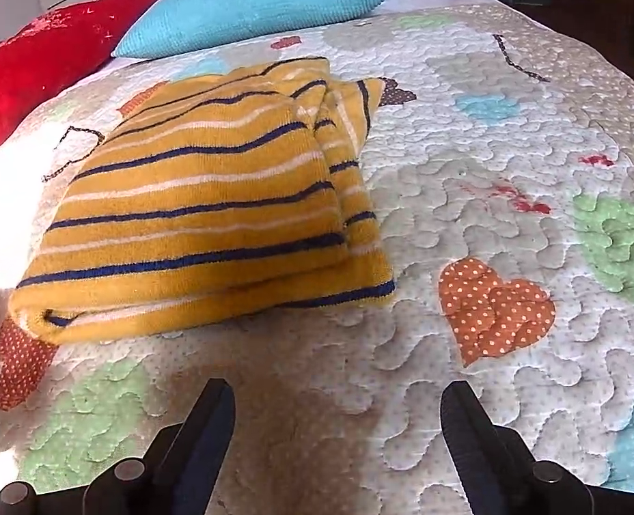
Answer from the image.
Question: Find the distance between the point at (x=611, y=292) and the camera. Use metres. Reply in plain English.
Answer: It's roughly 0.174 m from the lens.

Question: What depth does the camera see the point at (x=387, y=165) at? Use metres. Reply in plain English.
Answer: It's roughly 0.280 m from the lens.

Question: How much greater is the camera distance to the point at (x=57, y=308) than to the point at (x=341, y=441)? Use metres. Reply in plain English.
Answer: Estimated 0.034 m.

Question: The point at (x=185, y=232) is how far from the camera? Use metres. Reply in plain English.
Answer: The depth is 0.203 m.

